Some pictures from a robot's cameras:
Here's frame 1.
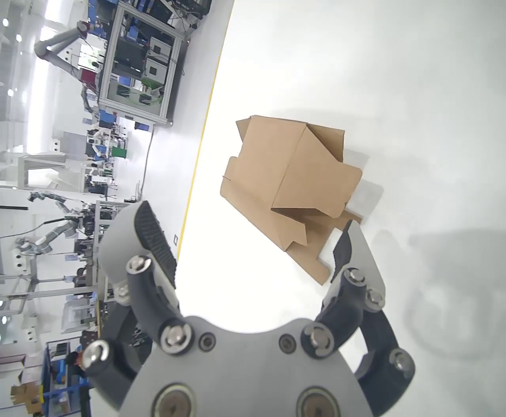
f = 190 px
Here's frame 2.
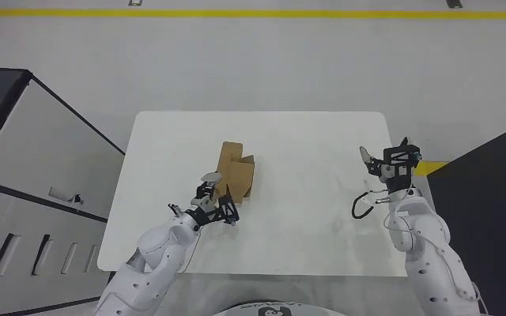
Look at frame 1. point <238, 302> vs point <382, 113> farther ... point <238, 302>
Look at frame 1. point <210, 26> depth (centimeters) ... 195.6
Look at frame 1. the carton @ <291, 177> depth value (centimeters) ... 16.6
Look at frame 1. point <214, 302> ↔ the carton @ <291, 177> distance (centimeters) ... 28.9
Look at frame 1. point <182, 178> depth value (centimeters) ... 227.6
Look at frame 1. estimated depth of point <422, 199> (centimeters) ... 13.7
